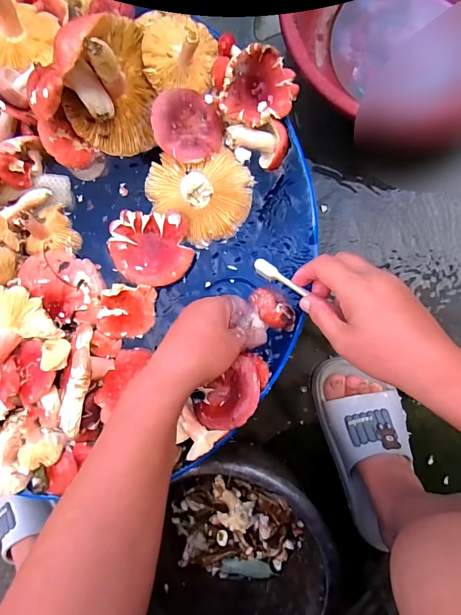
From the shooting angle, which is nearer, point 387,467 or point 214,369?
point 214,369

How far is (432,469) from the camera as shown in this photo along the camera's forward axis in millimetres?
556

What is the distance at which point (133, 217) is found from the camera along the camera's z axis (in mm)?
381

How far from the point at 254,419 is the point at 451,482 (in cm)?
30.3

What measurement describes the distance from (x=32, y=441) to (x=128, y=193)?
0.295 metres

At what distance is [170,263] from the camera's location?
0.387 m

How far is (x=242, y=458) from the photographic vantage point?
0.508 meters

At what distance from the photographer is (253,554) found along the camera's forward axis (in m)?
0.560

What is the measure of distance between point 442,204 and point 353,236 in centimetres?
13.8

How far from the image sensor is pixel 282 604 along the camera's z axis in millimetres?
510

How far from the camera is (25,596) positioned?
225 mm

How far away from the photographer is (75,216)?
16.12 inches

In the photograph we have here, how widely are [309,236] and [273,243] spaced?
0.037 metres

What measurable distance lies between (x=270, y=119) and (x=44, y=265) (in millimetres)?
280

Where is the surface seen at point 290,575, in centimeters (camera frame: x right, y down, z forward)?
(8.9, 39.5, 54.0)

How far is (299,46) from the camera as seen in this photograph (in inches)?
17.81

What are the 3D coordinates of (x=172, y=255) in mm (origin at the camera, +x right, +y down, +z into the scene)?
(-61, -55, 386)

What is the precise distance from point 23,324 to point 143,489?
0.238 m

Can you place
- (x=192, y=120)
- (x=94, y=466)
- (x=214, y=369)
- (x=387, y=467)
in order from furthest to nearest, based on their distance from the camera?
(x=387, y=467), (x=192, y=120), (x=214, y=369), (x=94, y=466)

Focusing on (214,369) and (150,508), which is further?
(214,369)

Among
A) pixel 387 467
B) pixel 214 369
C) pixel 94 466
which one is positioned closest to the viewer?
pixel 94 466

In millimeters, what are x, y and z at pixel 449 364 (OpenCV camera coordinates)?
(161, 42, 270)

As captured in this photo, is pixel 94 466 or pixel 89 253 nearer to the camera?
pixel 94 466
